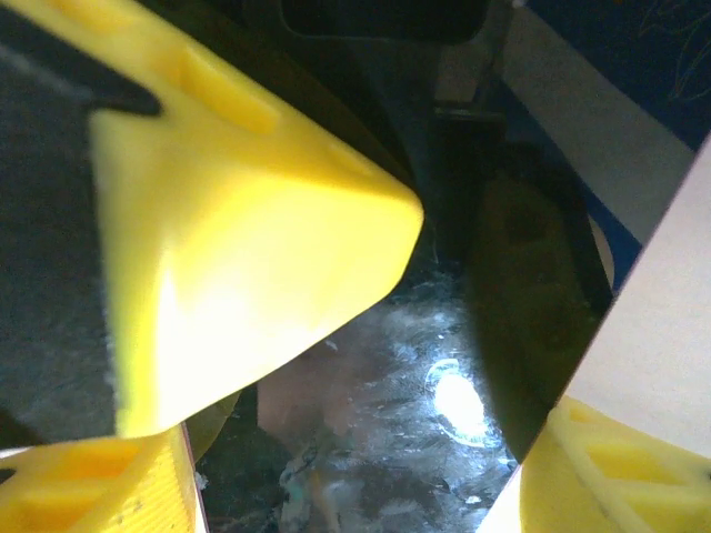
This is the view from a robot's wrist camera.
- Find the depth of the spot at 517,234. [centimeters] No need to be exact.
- approximately 7 centimeters
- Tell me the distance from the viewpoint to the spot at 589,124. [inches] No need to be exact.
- approximately 2 inches
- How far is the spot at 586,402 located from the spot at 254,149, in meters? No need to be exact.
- approximately 0.14 meters
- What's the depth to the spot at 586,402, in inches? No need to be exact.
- approximately 5 inches
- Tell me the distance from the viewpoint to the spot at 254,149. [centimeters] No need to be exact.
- approximately 3 centimeters
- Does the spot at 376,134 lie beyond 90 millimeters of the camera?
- nope
